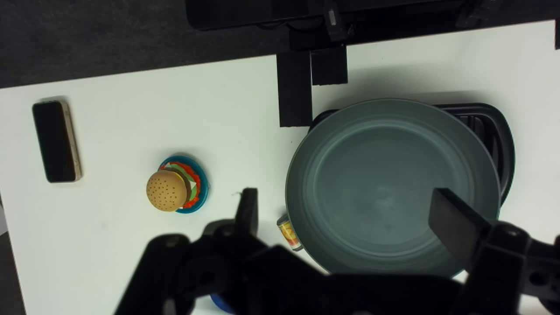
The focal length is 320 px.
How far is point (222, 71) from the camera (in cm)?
49.8
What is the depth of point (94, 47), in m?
1.424
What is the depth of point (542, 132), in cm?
40.0
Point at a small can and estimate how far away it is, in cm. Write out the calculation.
Pixel: (289, 234)
Edges: (280, 216), (297, 251)
Apparent size = sqrt((297 - 280)**2 + (251 - 216)**2) = 39 px
True size ~ 5.8 cm
Distance = focal length * true size / apparent size = 320 * 5.8 / 39 = 47.6 cm
